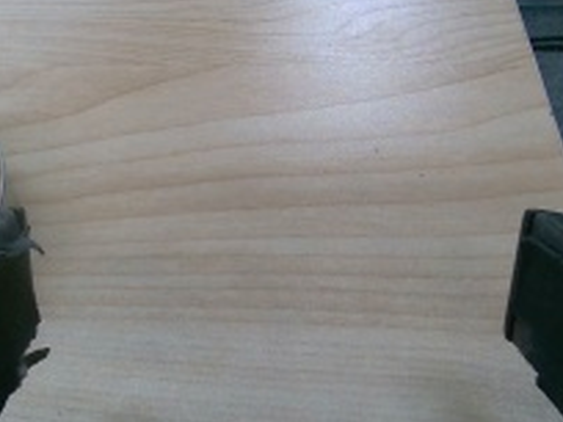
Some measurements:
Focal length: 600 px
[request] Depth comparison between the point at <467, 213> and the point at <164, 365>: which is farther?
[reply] point at <467, 213>
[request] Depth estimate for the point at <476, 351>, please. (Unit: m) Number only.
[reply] 0.121
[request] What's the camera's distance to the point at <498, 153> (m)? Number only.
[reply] 0.154
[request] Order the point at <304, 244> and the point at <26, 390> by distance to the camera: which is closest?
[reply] point at <26, 390>
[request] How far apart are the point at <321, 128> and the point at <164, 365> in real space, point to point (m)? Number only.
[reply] 0.075
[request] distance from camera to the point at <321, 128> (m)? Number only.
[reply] 0.160
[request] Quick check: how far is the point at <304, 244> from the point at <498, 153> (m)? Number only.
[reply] 0.055
